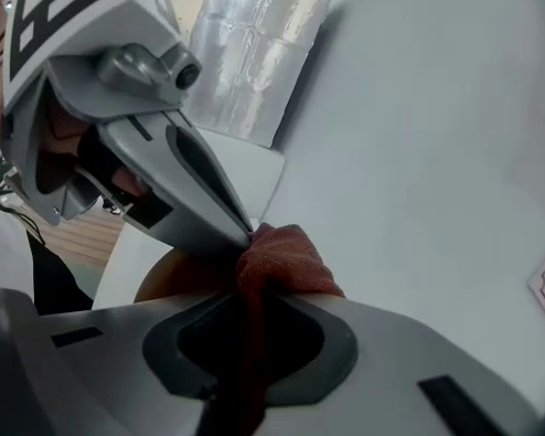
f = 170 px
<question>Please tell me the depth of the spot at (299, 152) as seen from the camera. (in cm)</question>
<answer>approximately 49.3 centimetres</answer>
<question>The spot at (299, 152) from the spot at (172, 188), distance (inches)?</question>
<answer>approximately 19.3 inches</answer>
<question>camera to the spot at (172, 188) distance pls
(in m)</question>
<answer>approximately 0.056 metres</answer>
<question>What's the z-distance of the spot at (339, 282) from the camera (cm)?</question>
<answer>approximately 31.5 centimetres</answer>
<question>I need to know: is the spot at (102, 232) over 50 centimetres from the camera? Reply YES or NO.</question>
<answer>YES</answer>
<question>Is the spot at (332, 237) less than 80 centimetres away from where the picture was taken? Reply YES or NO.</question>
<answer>YES</answer>
